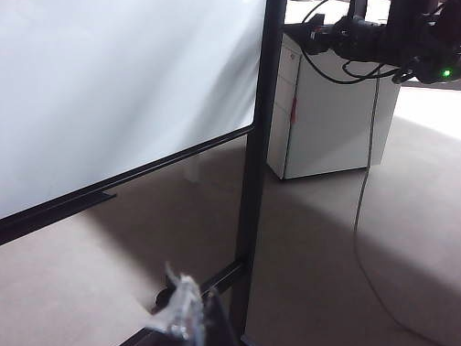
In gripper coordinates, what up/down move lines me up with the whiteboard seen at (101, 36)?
Down 2.0 inches.

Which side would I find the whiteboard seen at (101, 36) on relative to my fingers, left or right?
Left.

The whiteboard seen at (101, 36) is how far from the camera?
18.8 inches.

